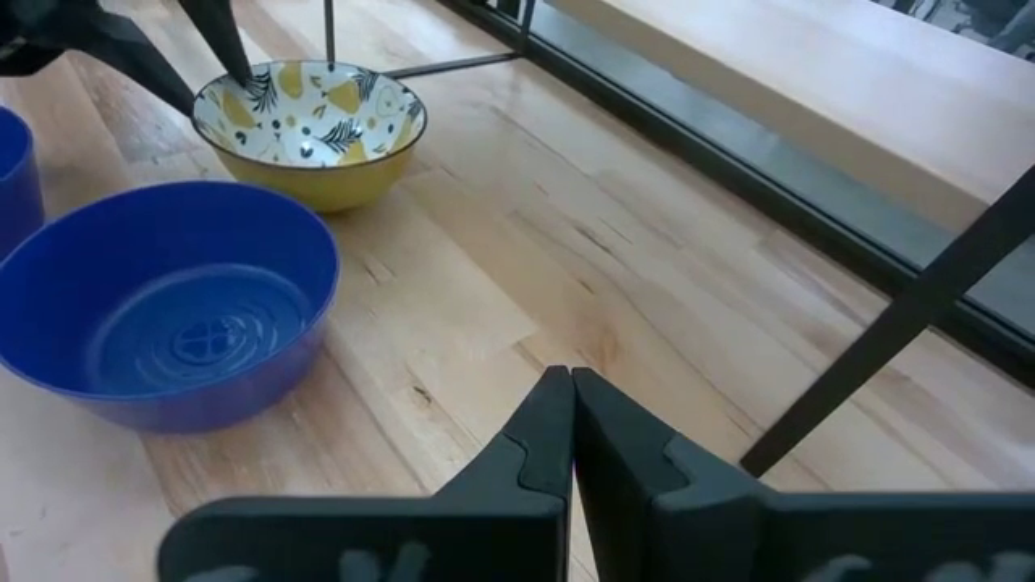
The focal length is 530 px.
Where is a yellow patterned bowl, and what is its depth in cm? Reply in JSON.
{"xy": [314, 130], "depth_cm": 33.4}
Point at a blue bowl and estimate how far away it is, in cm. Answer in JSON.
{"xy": [167, 291], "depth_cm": 24.8}
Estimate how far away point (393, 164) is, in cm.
27.3
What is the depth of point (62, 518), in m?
0.180
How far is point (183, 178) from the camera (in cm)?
31.4
